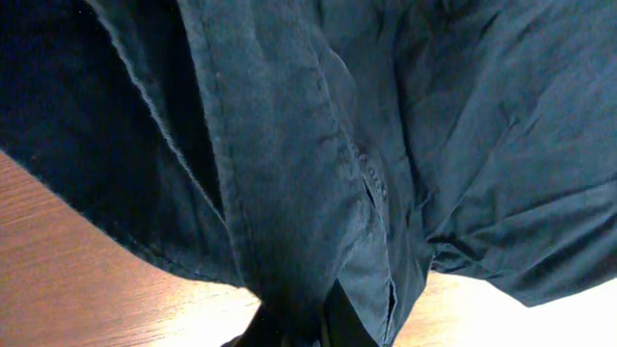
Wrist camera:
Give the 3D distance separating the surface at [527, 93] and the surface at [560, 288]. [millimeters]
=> Somewhere around 179 mm.
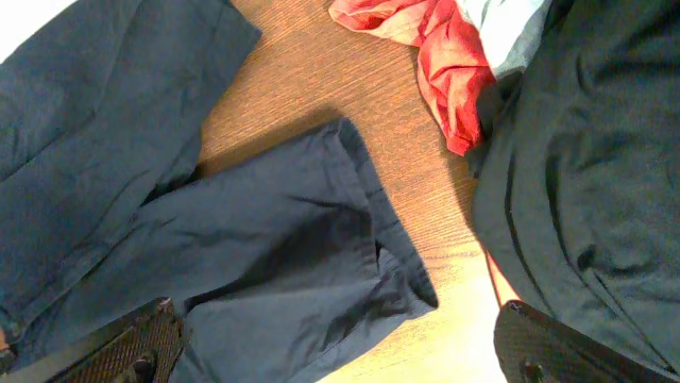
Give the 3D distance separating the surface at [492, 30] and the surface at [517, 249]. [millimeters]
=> Somewhere around 181 mm.
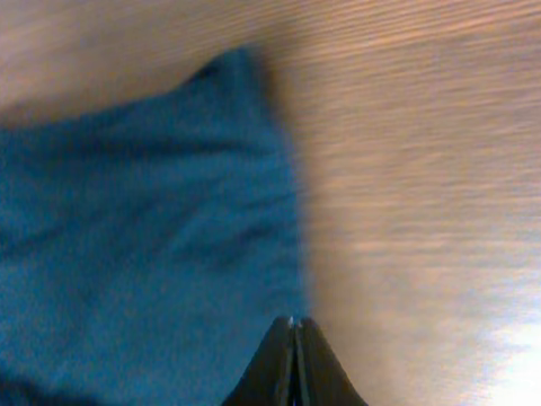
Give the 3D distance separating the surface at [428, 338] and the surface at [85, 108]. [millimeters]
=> Somewhere around 255 mm.
